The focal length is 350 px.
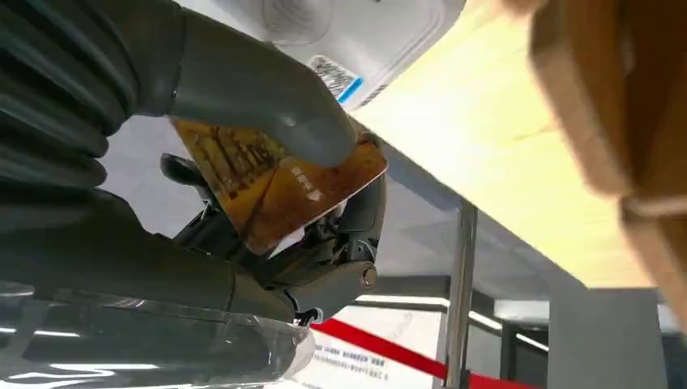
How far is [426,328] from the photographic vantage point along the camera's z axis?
294.6 cm

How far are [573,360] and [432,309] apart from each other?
89.70 inches

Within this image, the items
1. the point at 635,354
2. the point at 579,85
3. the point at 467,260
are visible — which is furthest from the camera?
the point at 467,260

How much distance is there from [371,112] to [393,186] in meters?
1.715

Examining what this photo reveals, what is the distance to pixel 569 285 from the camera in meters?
0.835

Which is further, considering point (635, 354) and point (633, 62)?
point (635, 354)

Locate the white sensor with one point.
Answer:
(340, 33)

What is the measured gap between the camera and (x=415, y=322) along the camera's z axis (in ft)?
9.982

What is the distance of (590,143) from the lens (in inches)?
1.69

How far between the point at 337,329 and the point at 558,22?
0.980m

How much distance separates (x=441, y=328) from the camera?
9.399 ft

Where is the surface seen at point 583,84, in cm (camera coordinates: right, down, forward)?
(2.8, -1.3, 4.0)

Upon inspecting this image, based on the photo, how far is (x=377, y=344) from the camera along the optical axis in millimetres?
991

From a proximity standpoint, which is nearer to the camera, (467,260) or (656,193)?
(656,193)

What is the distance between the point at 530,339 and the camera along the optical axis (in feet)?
11.760

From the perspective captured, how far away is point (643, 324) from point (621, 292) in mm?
71

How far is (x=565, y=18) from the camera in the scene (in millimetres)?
40

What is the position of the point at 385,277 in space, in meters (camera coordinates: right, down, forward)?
(0.399, 0.782, 3.406)
